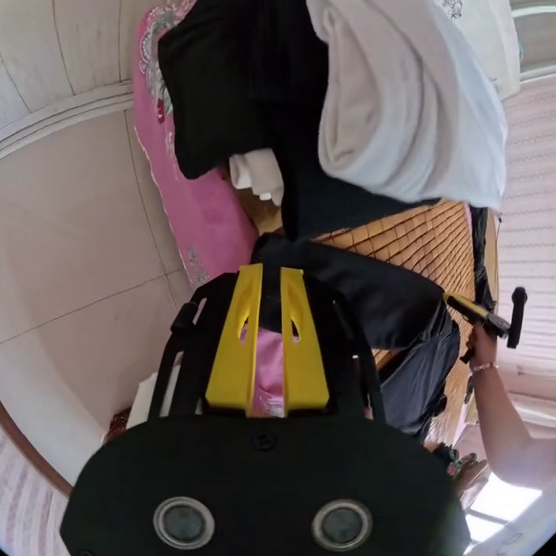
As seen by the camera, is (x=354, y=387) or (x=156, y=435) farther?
(x=354, y=387)

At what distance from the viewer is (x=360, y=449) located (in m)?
0.04

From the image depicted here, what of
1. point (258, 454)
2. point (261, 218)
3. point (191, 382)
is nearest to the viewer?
point (258, 454)

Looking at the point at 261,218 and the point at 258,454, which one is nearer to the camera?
the point at 258,454

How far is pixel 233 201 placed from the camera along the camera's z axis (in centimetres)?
23.3

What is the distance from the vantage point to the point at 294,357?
75 millimetres

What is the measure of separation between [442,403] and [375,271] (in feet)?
2.21

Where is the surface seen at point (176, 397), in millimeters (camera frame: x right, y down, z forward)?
(-32, 38, 60)

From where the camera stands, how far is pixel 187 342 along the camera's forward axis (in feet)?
0.25

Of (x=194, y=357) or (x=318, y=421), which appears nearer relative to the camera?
(x=318, y=421)

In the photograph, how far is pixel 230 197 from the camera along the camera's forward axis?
0.762ft

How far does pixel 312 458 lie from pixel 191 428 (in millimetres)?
31

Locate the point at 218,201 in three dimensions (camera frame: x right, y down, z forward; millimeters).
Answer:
(-68, -87, 237)

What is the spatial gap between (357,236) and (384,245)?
76 millimetres

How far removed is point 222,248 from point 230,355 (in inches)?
7.78

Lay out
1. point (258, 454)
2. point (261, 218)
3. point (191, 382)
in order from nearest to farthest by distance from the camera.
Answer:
point (258, 454) → point (191, 382) → point (261, 218)

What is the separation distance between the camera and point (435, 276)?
50.2cm

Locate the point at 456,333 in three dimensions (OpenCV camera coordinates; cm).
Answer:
(59.0, 19.1, 58.4)

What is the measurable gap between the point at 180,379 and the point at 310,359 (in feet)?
0.15

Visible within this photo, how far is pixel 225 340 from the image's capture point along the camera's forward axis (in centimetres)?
7.9

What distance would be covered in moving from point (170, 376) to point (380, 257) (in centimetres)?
37.1

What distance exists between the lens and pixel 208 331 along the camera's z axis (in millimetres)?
82

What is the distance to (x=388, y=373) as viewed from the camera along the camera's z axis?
39.1 cm
